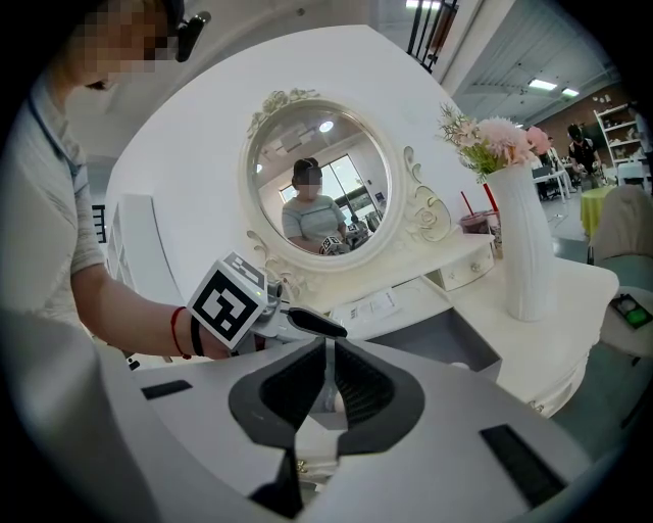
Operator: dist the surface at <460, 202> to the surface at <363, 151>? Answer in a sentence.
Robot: The distance is about 0.365 m.
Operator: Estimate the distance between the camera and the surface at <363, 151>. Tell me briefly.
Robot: Close to 0.445 m.
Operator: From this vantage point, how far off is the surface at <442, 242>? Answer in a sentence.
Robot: It's roughly 0.420 m from the lens.
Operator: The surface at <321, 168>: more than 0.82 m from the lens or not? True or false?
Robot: false
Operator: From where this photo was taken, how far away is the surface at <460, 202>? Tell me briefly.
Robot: Maybe 0.398 m.
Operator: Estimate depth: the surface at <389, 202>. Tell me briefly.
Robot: 0.447 m or so.
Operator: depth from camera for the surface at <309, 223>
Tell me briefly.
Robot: 0.519 m, roughly.
